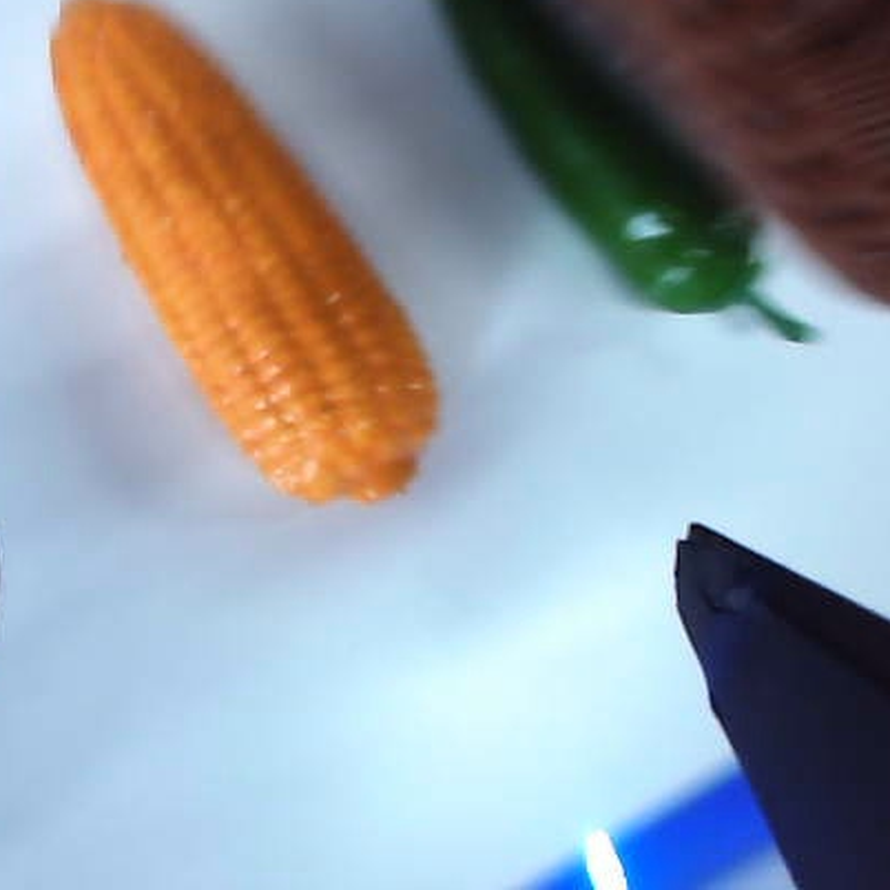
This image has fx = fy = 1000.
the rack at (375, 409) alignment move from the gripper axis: not in view
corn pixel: (242, 246)
